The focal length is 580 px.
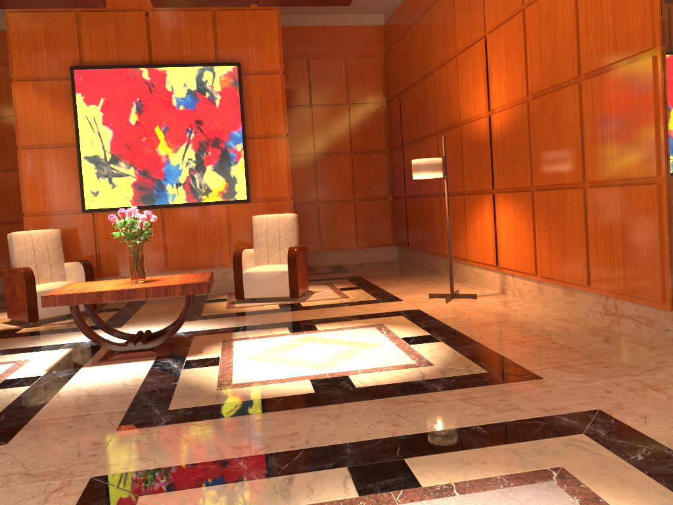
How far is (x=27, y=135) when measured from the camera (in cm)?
691

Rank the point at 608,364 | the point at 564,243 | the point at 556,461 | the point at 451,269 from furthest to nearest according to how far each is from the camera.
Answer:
the point at 451,269 > the point at 564,243 > the point at 608,364 > the point at 556,461

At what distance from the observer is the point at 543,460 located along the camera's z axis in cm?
228

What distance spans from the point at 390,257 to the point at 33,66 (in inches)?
236

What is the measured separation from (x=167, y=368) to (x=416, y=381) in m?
1.74

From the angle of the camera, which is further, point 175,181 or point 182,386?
point 175,181

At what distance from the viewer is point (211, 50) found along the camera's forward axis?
722 cm

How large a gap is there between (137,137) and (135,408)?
4.57m

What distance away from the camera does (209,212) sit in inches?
287

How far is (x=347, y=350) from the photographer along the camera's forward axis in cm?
415

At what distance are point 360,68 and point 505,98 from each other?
15.0ft

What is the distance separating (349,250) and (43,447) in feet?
24.1

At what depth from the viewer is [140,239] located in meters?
4.52

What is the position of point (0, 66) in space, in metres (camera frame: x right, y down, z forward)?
(-5.11, -2.48, 8.86)

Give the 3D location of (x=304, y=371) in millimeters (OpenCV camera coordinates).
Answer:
(-203, 906, 3716)

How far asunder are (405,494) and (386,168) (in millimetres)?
8079

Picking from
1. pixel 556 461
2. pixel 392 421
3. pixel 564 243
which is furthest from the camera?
pixel 564 243

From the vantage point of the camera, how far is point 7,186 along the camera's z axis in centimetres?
891

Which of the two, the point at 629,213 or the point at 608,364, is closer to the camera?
the point at 608,364

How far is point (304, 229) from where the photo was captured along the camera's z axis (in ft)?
31.8

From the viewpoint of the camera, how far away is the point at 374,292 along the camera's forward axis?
6657mm

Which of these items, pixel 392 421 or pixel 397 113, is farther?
pixel 397 113

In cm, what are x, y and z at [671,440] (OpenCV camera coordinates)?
(137, 87, 238)
